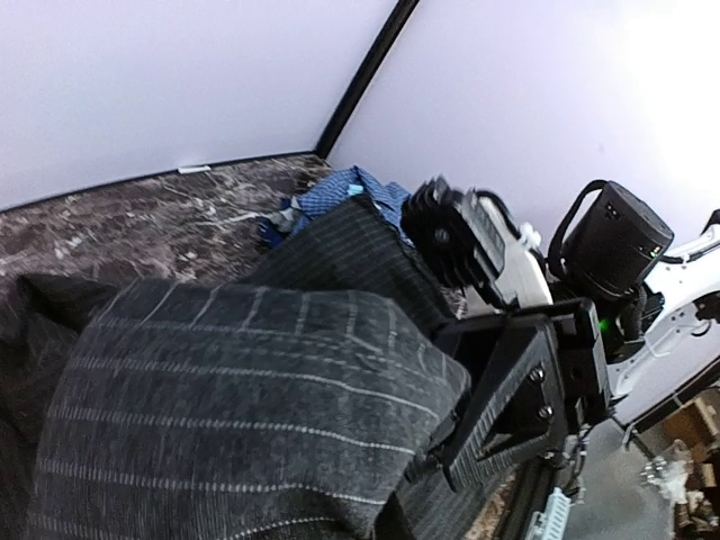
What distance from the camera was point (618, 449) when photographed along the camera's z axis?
0.632 m

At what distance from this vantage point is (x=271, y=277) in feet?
1.546

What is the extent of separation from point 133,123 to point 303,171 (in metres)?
0.376

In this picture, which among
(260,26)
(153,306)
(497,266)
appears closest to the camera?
(153,306)

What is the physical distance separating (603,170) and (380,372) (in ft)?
2.441

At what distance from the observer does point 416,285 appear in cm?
52.0

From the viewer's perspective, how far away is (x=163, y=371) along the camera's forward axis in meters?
0.061

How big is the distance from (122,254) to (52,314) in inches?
5.99

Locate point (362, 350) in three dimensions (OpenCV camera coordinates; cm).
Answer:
(0.3, 1.7, 8.0)

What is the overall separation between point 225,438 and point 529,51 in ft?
2.658

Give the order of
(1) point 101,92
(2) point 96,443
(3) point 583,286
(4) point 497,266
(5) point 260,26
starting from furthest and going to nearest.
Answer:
(5) point 260,26 → (1) point 101,92 → (3) point 583,286 → (4) point 497,266 → (2) point 96,443

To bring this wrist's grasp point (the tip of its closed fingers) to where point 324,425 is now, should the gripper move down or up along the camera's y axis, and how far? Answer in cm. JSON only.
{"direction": "up", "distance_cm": 2.7}

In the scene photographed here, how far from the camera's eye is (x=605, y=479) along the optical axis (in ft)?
1.796

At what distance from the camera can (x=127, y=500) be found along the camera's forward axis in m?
0.046

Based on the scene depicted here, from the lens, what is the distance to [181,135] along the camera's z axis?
1.880 ft

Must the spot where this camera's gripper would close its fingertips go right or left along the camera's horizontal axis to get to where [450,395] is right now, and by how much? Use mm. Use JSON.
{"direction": "right", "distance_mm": 23}

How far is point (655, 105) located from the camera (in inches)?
19.98

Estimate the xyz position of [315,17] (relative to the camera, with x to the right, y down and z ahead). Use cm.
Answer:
(-6.2, -45.4, 58.7)

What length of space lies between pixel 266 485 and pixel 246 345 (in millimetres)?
27

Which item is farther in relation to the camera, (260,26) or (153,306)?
(260,26)

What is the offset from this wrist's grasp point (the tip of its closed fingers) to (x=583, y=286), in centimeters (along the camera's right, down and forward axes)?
(14.6, -4.5, 12.4)

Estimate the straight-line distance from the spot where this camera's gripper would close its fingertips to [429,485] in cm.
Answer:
36.7

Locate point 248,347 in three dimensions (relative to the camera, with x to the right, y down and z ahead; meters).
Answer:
(-0.019, 0.014, 0.070)

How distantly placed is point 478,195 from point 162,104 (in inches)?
20.31

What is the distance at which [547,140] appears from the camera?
25.79 inches

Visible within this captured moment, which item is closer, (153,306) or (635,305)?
(153,306)
